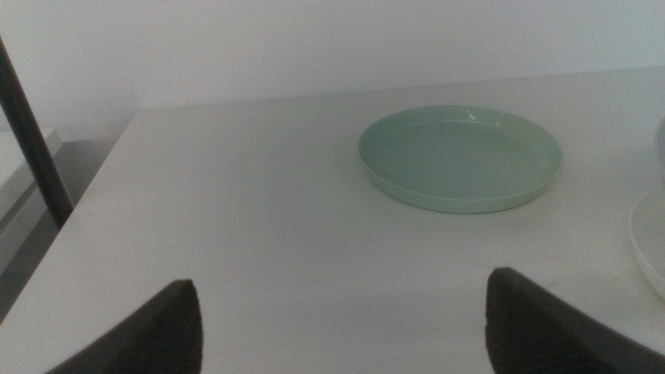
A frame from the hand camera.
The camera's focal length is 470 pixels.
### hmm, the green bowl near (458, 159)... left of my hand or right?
Right for the green bowl near (458, 159).

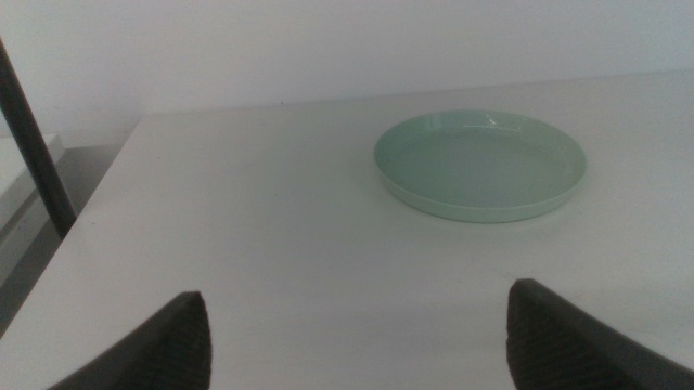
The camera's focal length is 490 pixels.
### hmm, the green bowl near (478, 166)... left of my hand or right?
Right for the green bowl near (478, 166).

